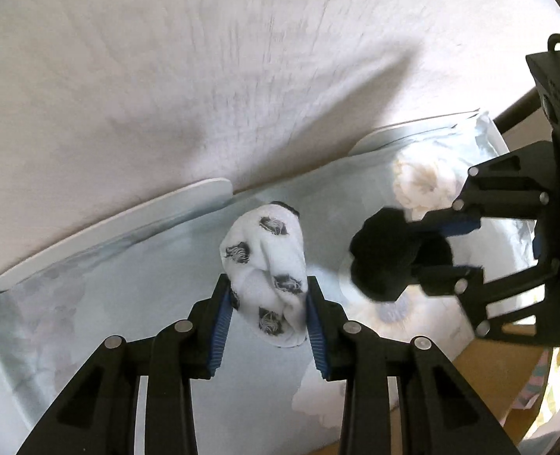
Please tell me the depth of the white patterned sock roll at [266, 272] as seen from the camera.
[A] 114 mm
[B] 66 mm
A
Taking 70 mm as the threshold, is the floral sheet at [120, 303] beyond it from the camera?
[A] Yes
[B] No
A
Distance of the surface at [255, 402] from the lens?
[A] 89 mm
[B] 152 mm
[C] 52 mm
B
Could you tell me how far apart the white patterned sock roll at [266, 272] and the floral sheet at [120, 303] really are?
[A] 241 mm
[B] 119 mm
B
